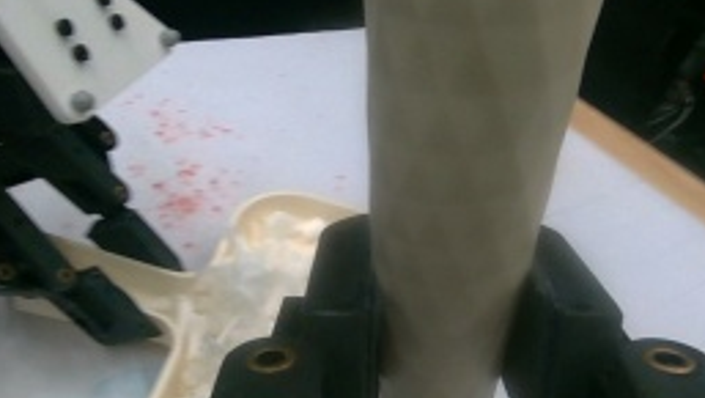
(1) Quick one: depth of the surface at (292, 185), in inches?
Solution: The depth is 14.1 inches.
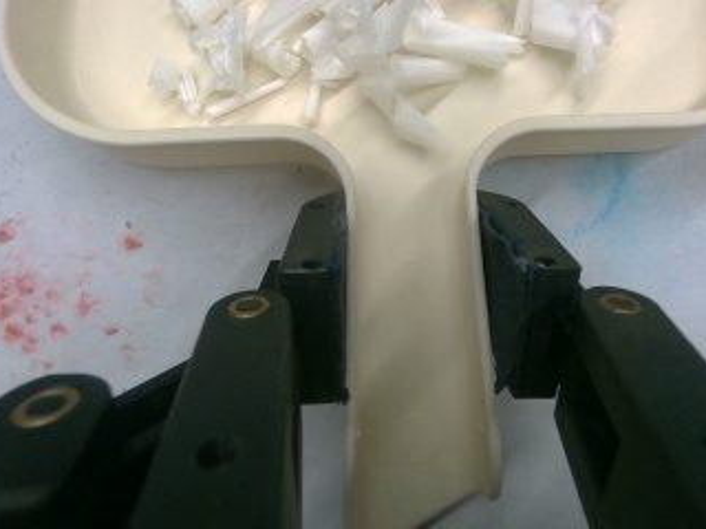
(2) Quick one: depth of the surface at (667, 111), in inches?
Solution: The depth is 4.0 inches.
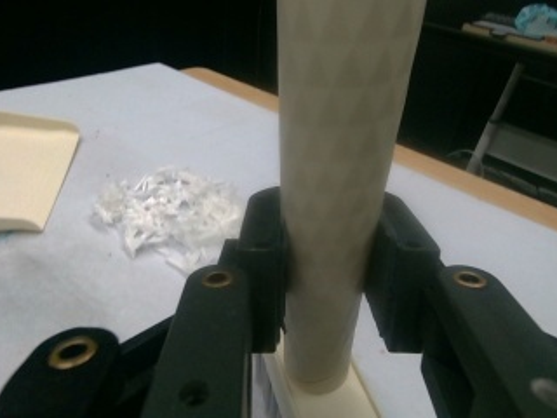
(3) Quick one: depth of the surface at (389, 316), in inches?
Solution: The depth is 3.1 inches.
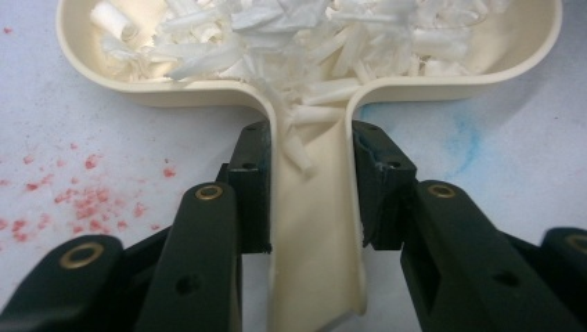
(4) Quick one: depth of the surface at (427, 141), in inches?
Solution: The depth is 4.5 inches.
